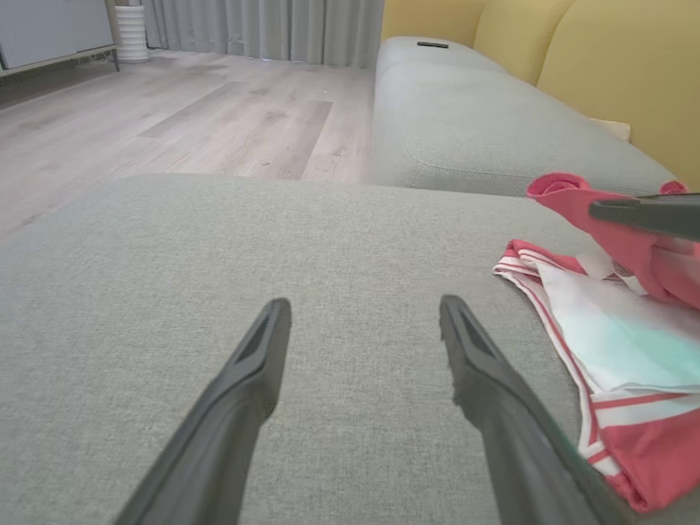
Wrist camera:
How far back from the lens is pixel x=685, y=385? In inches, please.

7.5 inches

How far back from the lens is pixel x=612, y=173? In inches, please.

25.3 inches

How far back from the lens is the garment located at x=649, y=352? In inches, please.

8.1 inches

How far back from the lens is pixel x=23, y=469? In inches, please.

6.6 inches

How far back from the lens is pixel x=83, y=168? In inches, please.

50.8 inches

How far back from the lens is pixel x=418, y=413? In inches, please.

7.8 inches

